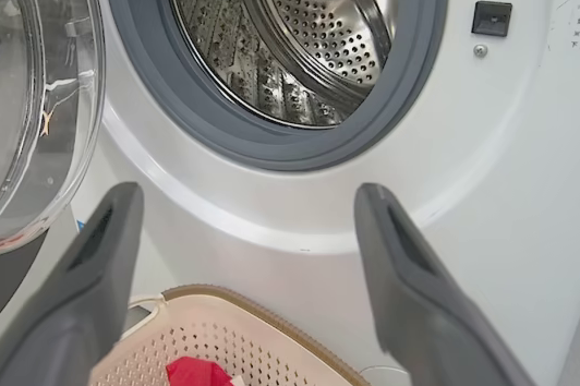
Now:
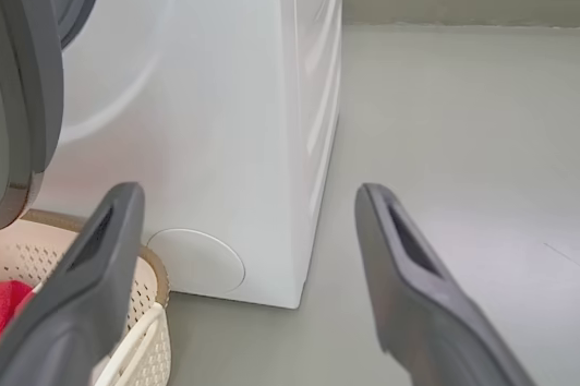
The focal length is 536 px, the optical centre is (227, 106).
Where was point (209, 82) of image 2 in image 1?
[505, 244]
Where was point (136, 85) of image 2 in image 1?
[415, 222]
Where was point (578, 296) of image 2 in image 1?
out of view
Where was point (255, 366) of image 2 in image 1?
out of view
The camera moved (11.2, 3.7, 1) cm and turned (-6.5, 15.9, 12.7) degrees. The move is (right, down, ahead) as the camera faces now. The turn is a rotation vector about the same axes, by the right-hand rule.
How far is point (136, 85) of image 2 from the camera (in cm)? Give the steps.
Match in image 1: (415, 222)
Lens distortion: small
Corrected for the turn = (415, 222) rotated by (6.5, -15.9, -12.7) degrees = (271, 130)
Parallax in x = 271 − 136 = 135 px
Pixels from centre = 271 − 227 = 44 px
Depth = (focal length × move right − pixels from centre × move ahead) / parallax = (536 × 11.2 − 44 × 1) / 135 = (6003.2 − 44) / 135 = 5959.2 / 135 = 44.1 cm
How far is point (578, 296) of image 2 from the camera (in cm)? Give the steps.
Match in image 1: out of view, so can't triangulate
Estimated depth ≈ 55.2 cm
